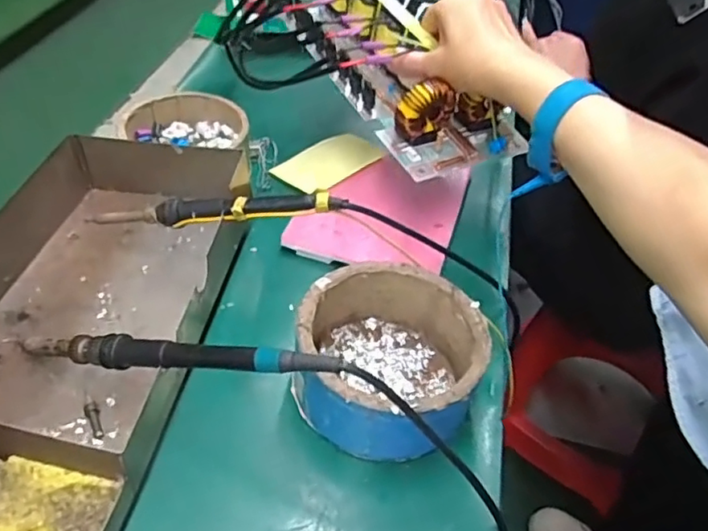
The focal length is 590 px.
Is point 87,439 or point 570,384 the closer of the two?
point 87,439

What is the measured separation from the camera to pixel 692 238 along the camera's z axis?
0.320m

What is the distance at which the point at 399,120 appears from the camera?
0.505 metres

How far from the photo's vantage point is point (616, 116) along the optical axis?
379 millimetres

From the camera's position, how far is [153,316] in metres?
0.437

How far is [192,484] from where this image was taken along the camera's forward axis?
1.177ft

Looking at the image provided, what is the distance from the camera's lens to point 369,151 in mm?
600

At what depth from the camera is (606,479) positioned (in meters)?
1.083

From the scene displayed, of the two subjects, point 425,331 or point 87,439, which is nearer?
point 87,439

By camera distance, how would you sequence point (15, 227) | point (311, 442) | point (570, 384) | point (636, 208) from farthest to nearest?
point (570, 384), point (15, 227), point (311, 442), point (636, 208)

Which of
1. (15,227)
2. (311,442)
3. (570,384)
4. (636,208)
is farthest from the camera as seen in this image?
(570,384)

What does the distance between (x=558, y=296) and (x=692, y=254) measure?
0.628m

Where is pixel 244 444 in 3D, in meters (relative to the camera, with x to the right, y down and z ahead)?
(-0.072, 0.117, 0.380)

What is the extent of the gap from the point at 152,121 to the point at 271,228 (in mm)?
176

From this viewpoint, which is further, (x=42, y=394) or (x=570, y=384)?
(x=570, y=384)

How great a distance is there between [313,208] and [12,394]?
0.798ft

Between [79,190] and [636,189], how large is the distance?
451 millimetres

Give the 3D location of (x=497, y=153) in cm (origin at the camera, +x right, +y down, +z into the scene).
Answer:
(12.2, -9.7, 52.6)

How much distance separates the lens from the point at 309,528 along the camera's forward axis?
1.151 feet

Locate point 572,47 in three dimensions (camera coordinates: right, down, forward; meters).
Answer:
(0.290, -0.292, 0.831)

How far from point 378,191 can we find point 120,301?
25.9 centimetres

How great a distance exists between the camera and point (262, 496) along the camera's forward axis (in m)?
0.360

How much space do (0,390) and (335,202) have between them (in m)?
0.264
